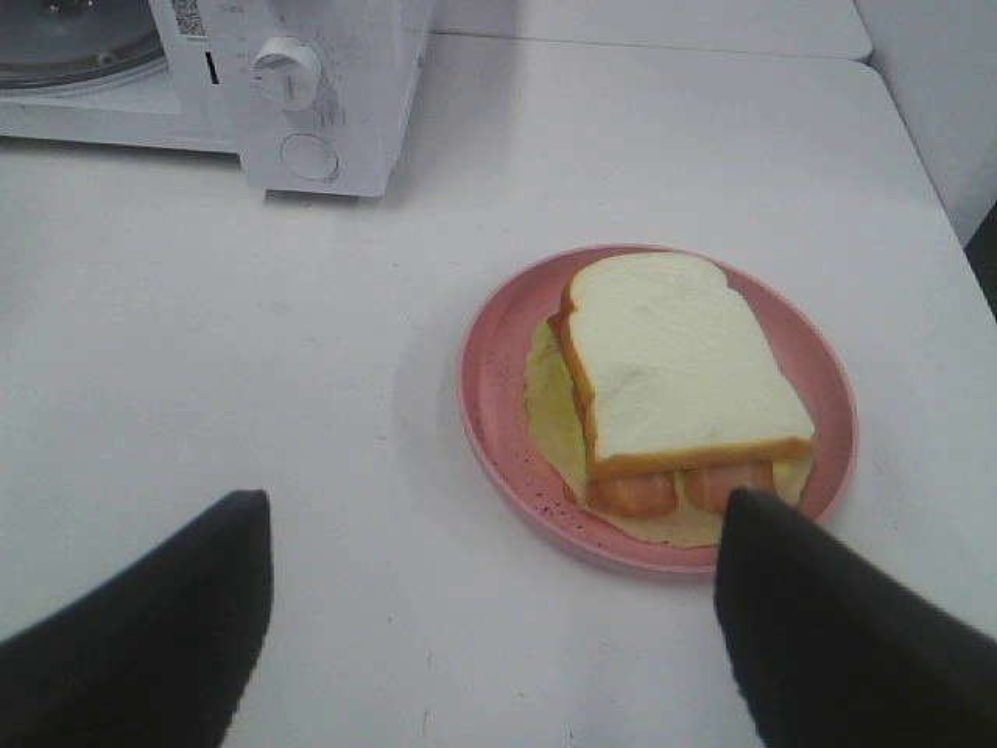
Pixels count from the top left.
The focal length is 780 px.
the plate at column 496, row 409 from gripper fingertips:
30.4 cm
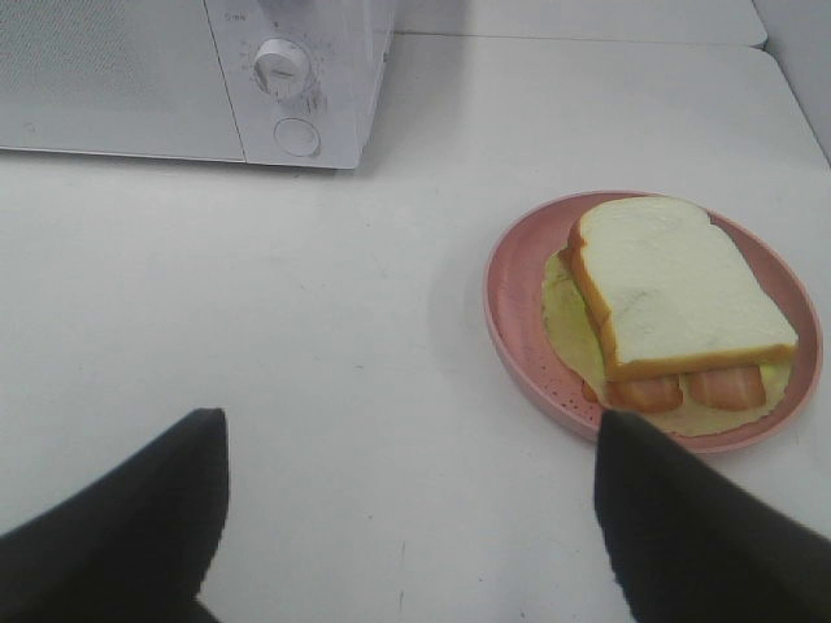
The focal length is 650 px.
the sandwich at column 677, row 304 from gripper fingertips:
30.9 cm
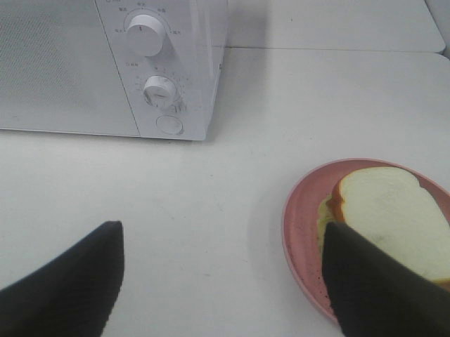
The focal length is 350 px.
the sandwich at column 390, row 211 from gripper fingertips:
29.9 cm
